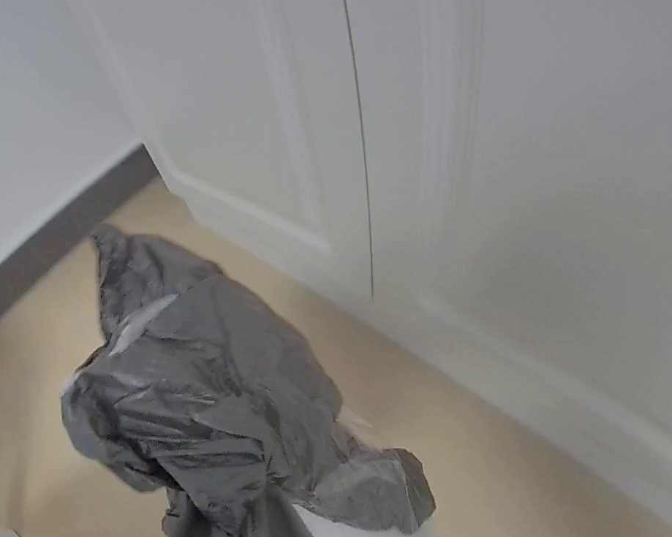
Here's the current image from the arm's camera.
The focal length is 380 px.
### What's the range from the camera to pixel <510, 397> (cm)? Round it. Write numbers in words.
thirty-eight centimetres

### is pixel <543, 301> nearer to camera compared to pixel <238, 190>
yes

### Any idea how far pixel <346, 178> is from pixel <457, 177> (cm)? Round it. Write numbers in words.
ten centimetres

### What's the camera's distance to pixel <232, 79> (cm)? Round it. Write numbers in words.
twenty-nine centimetres

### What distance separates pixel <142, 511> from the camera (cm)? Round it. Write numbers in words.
thirty-six centimetres

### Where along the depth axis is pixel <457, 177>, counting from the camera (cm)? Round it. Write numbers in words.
twenty-four centimetres

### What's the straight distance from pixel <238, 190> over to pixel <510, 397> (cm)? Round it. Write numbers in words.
thirty-eight centimetres

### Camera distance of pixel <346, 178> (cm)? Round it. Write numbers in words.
thirty centimetres

